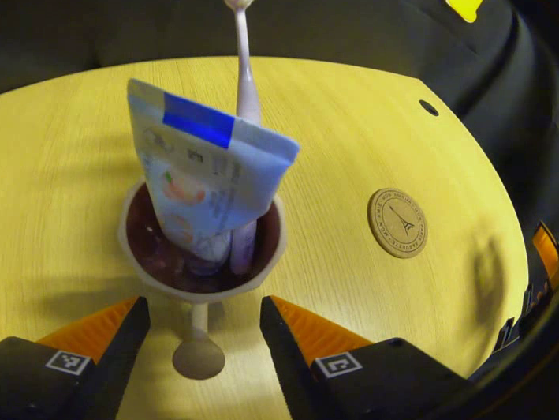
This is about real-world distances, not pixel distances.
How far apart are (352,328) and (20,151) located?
1.328 ft

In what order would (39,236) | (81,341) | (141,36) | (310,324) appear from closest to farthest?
(81,341) < (310,324) < (39,236) < (141,36)

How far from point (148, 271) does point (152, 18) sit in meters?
0.32

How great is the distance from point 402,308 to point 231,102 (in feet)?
1.07

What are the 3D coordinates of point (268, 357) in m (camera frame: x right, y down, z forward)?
(0.001, 0.132, 0.170)

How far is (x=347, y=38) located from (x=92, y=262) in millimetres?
490

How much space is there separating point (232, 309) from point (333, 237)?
116 mm

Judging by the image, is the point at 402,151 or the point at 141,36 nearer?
the point at 141,36

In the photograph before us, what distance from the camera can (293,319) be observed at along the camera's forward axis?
12.2cm

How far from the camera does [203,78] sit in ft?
0.93

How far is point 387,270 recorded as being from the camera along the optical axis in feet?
0.78

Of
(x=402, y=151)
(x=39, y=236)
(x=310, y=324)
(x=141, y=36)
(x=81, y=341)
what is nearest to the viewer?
(x=81, y=341)

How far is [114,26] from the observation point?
0.18m

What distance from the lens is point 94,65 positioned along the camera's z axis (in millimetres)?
229

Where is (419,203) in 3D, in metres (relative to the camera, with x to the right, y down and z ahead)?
(0.187, -0.005, 0.294)

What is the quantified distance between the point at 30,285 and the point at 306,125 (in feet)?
1.15

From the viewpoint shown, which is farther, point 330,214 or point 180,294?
point 330,214

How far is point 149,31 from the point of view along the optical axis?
0.21 m

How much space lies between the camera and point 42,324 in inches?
4.52

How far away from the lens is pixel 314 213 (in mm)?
239

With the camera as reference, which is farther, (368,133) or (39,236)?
(368,133)

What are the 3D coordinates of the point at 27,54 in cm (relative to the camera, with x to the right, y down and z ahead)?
(-30.3, -23.1, 13.5)

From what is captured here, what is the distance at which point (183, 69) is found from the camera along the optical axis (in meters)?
0.28
